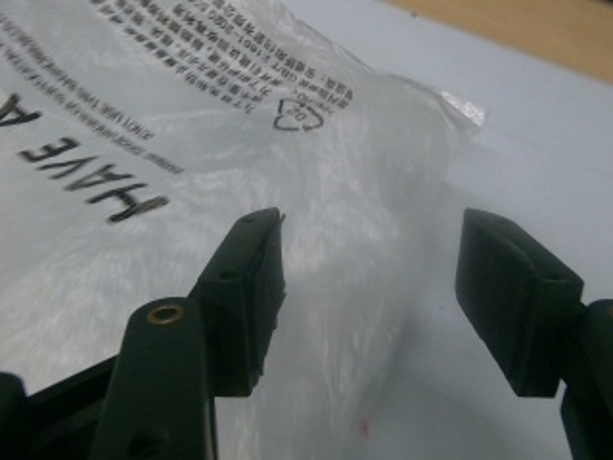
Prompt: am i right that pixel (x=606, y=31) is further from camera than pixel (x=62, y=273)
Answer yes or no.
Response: yes

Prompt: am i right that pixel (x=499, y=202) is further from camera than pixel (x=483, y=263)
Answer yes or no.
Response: yes

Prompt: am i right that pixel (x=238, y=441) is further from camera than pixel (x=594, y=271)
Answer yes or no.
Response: no

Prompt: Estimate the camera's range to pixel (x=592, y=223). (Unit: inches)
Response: roughly 5.6in

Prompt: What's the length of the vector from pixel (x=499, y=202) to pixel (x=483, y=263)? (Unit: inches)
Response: roughly 2.7in

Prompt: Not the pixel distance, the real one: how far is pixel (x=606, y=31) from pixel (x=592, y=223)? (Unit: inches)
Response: roughly 5.5in

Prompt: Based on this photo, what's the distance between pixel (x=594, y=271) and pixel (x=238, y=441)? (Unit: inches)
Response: roughly 4.9in

